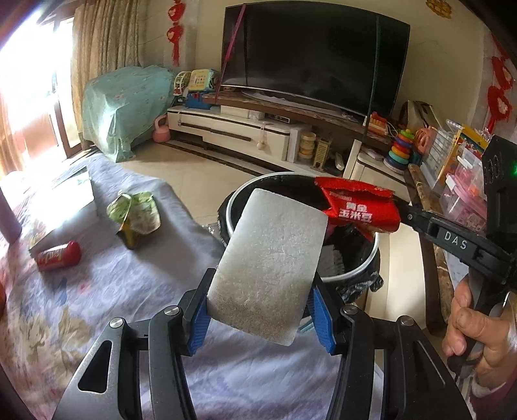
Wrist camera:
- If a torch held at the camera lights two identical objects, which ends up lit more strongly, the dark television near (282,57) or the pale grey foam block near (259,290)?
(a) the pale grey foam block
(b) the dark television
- a
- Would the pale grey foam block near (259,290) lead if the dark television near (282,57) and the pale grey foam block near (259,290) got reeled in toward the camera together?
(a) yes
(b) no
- a
